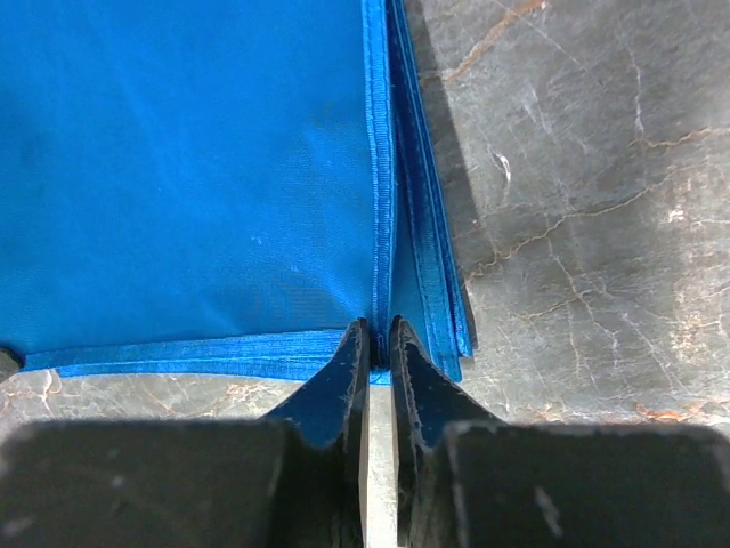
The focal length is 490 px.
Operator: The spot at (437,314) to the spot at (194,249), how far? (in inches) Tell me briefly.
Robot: About 4 in apart.
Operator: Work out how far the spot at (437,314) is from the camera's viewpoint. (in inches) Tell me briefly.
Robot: I'd estimate 7 in.
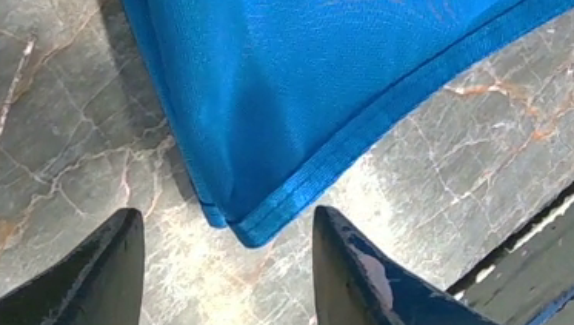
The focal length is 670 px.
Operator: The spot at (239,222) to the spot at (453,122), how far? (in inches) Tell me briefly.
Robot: About 4 in apart.
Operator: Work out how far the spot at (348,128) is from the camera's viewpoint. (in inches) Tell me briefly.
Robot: I'd estimate 7 in.
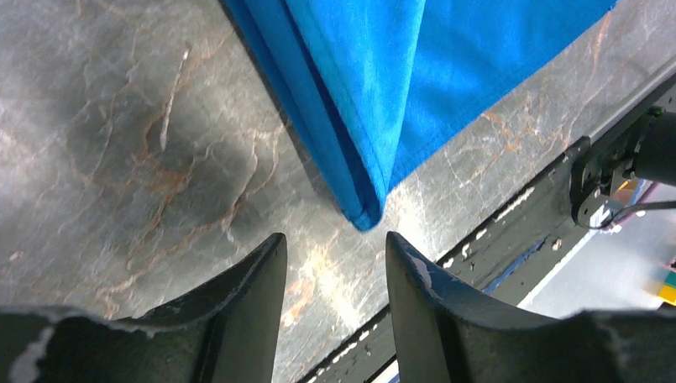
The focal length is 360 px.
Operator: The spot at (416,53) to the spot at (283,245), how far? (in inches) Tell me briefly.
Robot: About 4 in apart.
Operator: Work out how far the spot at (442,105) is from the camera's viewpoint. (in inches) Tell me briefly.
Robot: I'd estimate 7 in.
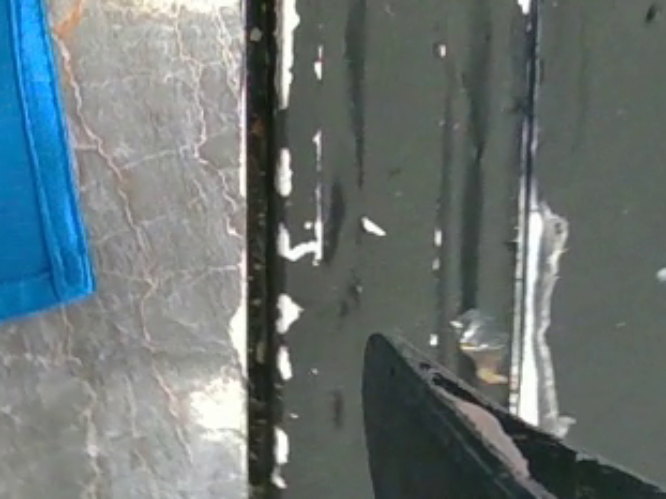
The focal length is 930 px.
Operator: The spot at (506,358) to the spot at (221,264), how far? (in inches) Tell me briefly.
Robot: About 3 in apart.
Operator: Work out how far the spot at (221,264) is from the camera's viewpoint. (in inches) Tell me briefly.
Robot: I'd estimate 9 in.
